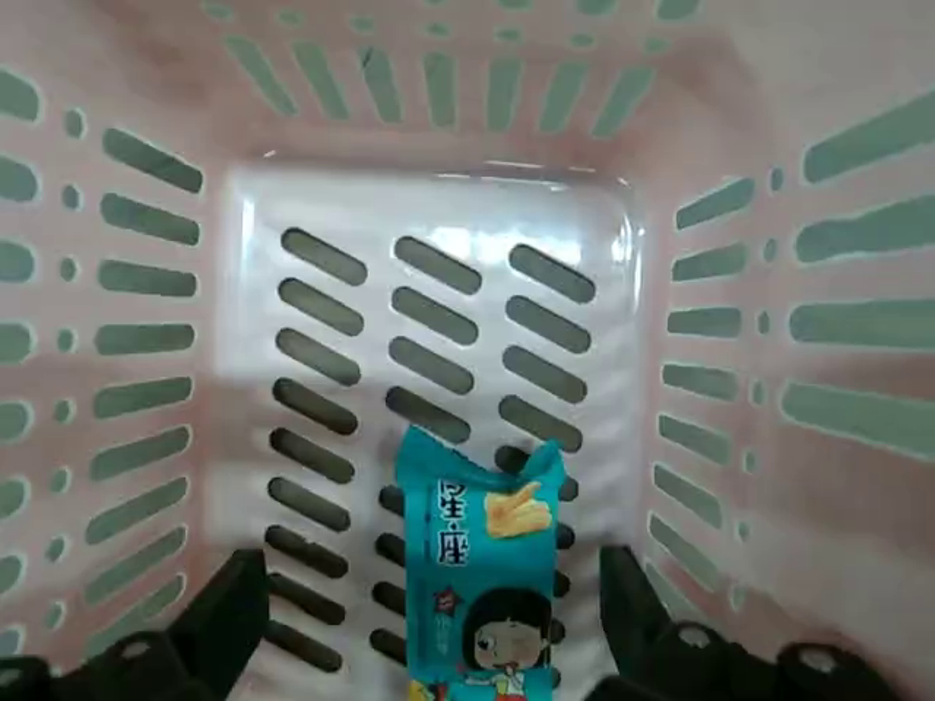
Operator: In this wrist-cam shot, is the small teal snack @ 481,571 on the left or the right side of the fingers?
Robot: right
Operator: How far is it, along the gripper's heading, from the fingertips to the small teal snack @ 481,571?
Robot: 0.014 m
